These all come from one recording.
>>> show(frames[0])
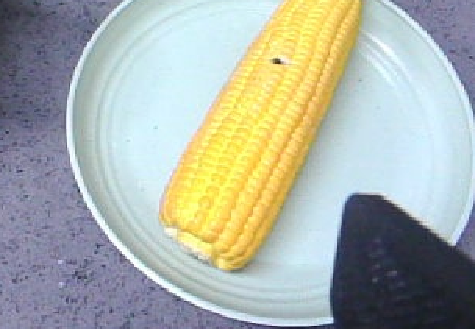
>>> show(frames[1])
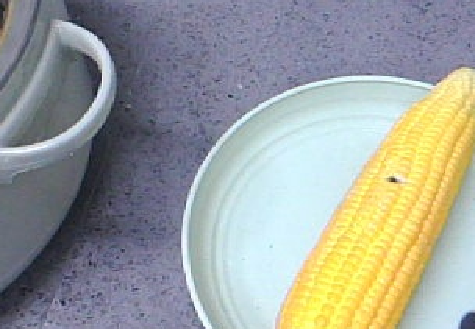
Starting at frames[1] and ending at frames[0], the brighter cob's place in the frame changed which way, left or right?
left

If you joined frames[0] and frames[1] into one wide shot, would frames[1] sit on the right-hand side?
no

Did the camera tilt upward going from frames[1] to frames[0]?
no

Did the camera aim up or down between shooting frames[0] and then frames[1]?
up

